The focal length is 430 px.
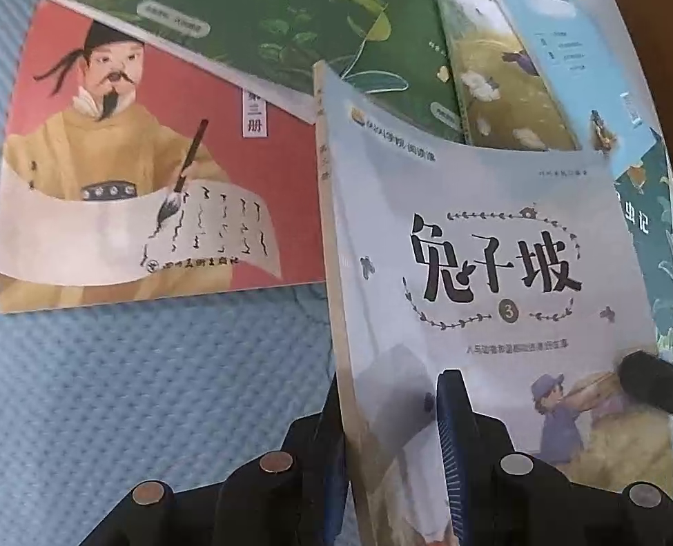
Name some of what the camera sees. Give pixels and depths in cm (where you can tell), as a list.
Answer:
- blue mat (56,434): 12.8 cm
- writing man (125,173): 14.9 cm
- pale grey book (485,242)

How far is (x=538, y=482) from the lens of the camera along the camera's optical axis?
0.07 metres

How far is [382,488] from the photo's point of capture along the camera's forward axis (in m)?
0.10

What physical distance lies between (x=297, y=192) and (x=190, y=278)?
0.06 m

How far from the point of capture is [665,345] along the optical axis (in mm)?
283

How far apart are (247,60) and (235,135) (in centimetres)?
3.4

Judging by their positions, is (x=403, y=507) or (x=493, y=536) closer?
(x=493, y=536)

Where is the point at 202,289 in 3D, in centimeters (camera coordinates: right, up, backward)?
(-5.1, -0.6, -15.5)

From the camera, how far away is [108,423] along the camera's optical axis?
13.7 centimetres

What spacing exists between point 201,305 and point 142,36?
0.12 meters

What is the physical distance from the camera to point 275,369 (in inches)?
6.39

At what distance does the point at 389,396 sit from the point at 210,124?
12.6 centimetres

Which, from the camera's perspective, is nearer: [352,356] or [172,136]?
[352,356]

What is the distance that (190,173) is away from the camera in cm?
15.8

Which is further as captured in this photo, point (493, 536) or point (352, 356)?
point (352, 356)

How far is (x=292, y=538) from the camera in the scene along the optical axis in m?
0.07

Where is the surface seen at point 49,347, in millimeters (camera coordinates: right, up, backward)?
(-111, -28, -134)

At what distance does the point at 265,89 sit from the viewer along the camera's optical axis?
0.17m
